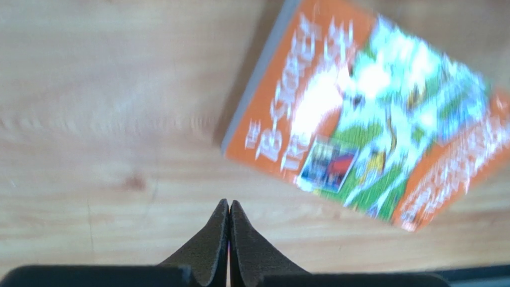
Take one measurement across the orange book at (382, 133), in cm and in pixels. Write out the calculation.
Real span ≈ 13.7 cm
Endpoints: (350, 207), (424, 41)
Apparent span = sqrt((424 - 350)^2 + (207 - 41)^2) = 182 px
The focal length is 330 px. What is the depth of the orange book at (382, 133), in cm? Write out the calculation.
Distance = focal length * real span / apparent span = 330 * 13.7 / 182 = 24.8 cm
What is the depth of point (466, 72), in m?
0.23
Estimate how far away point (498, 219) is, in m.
0.34
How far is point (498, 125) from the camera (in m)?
0.24
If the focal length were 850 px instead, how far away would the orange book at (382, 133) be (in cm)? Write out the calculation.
Distance = focal length * real span / apparent span = 850 * 13.7 / 182 = 64.0 cm
